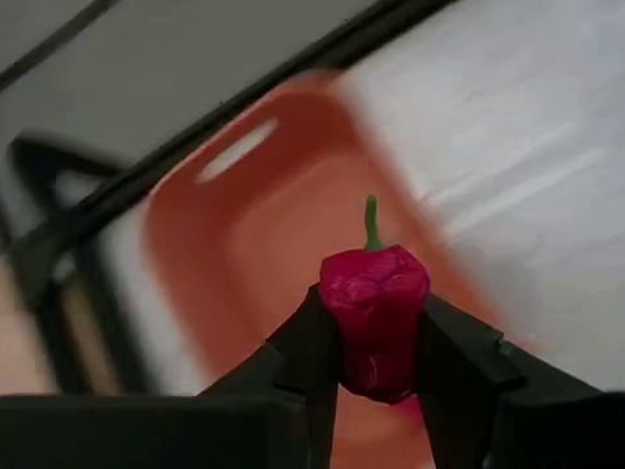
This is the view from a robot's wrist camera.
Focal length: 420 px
**Question:** Distance of point column 547, row 34 from the lens?
**Answer:** about 24.7 cm

**Question:** Under 5 cm from the camera, the dark red pepper located at column 373, row 319? Answer yes or no.
**Answer:** no

**Question:** How far is point column 448, row 210 from where the picture was taken?
**Answer:** about 26.0 cm

**Question:** Estimate how far from the lens point column 542, row 369 is.
**Answer:** about 6.3 cm

**Question:** How far from point column 219, row 57 is the dark red pepper located at column 373, row 319?
**Answer:** about 114.9 cm

